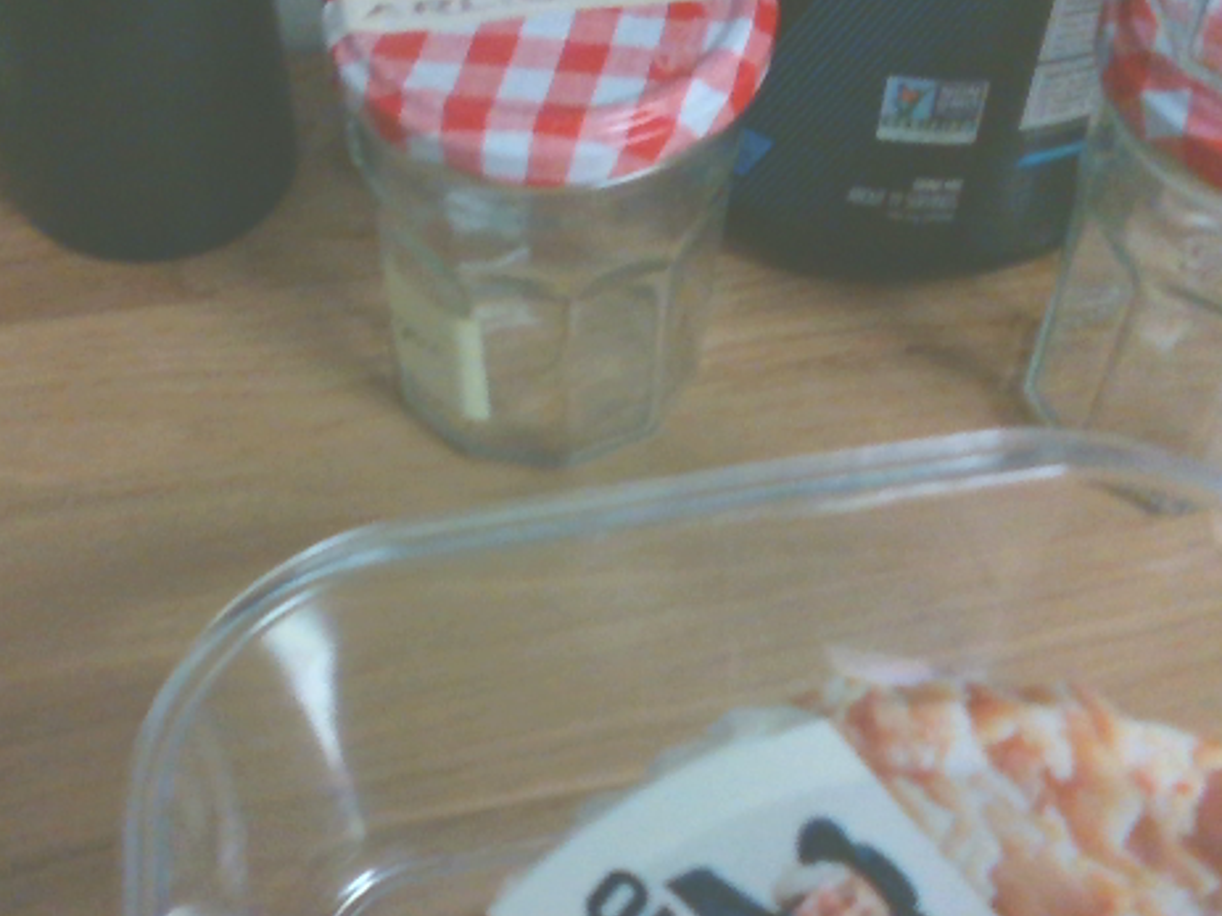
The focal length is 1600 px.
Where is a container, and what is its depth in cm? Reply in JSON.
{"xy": [1186, 339], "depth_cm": 33.3}
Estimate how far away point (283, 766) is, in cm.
32.8
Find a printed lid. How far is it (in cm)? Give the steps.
Location: (529, 77)
Edges: (341, 79), (761, 79)
Apparent size = 761 − 341 = 420 px
Physical size ≈ 8.1 cm
Depth = focal length × physical size ÷ apparent size = 1600 × 8.1 ÷ 420 = 30.9 cm
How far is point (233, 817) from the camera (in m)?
0.32
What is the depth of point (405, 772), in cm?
33.0
